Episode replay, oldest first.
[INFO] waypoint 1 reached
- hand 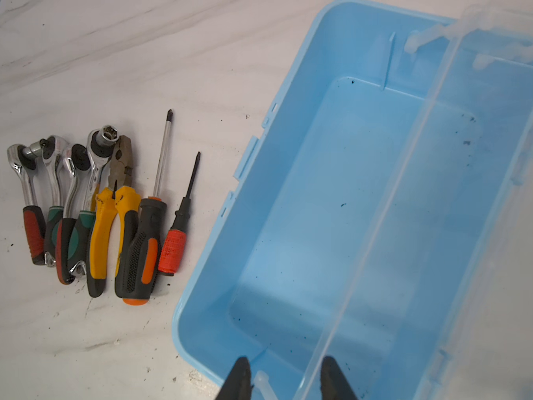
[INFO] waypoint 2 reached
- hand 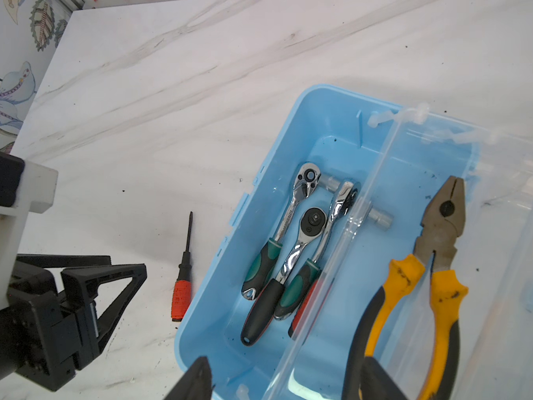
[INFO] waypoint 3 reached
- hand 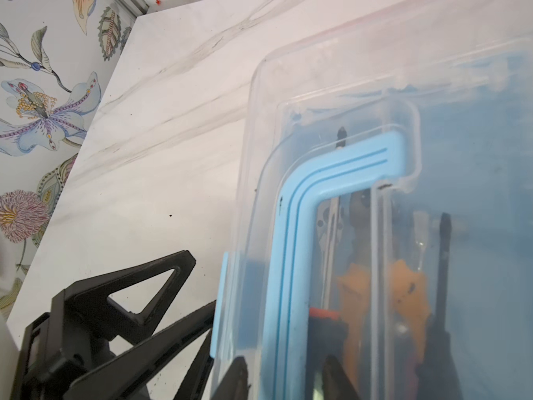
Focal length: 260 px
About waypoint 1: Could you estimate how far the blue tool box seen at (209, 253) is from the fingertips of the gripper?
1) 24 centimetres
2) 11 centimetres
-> 2
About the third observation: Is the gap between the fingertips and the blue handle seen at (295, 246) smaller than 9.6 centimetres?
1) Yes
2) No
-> 1
